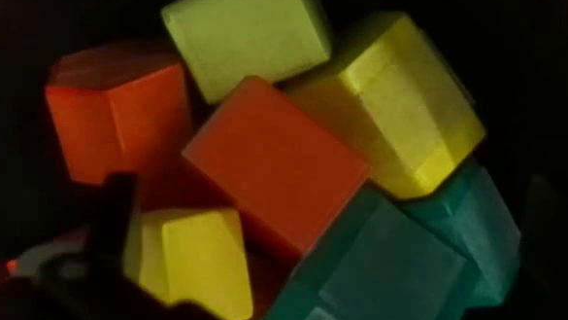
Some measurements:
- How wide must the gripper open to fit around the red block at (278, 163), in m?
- Looks like 0.038 metres.
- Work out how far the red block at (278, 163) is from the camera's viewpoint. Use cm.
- Depth: 16.8 centimetres.
